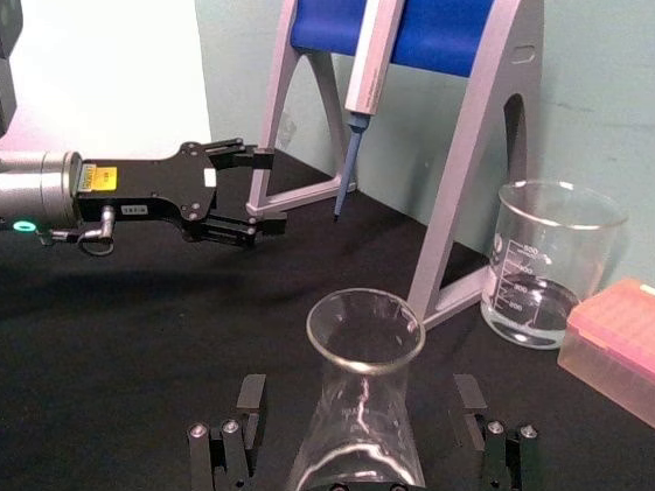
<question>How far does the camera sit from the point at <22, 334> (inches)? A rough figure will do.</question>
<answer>15 inches</answer>
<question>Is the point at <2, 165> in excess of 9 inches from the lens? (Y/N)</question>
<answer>Y</answer>
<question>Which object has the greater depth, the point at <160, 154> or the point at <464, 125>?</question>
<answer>the point at <160, 154></answer>
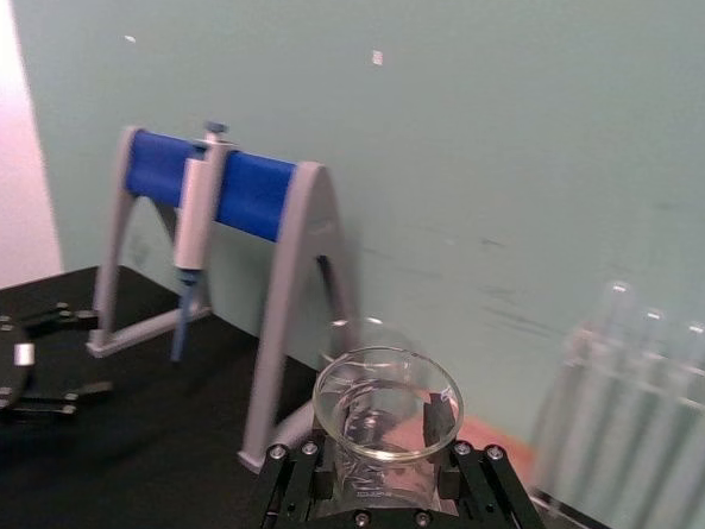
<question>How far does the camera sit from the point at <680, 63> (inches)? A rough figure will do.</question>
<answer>11 inches</answer>
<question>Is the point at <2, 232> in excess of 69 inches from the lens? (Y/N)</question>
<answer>N</answer>
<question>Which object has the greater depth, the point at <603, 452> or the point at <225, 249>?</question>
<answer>the point at <225, 249></answer>
